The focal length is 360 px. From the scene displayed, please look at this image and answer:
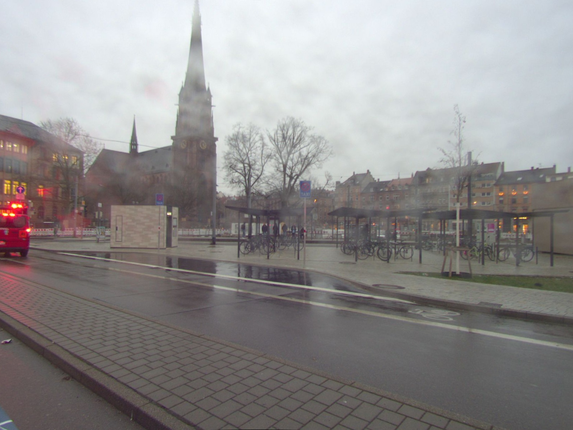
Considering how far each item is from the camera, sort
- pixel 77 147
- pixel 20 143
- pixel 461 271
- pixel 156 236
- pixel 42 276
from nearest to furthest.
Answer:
pixel 42 276 < pixel 461 271 < pixel 156 236 < pixel 77 147 < pixel 20 143

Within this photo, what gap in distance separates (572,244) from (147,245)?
26199 mm

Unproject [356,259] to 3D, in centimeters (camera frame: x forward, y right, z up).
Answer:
(1748, 334, -210)

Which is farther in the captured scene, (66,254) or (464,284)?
(66,254)

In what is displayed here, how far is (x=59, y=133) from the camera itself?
62.1 metres

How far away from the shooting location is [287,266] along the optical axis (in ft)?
46.0

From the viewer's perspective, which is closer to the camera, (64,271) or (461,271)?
(64,271)

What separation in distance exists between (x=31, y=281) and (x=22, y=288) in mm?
961

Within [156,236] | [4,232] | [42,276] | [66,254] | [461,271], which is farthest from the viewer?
[156,236]

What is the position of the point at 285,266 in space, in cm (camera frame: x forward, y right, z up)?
(1406, -5, -197)

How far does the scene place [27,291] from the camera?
6.86 m

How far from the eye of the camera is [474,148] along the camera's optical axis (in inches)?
499

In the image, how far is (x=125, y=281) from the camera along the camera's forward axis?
2248 centimetres

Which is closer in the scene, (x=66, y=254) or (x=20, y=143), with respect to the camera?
(x=66, y=254)

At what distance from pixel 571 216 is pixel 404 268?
14520 mm

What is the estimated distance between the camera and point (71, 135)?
6486cm

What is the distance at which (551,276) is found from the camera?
14356mm

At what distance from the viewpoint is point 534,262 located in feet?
62.0

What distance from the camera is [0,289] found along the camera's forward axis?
695 centimetres

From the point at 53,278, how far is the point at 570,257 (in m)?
25.0

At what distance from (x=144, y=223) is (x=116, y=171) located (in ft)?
188

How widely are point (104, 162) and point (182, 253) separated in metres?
53.0

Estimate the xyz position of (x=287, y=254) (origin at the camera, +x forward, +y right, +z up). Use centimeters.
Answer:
(2132, 3, -226)
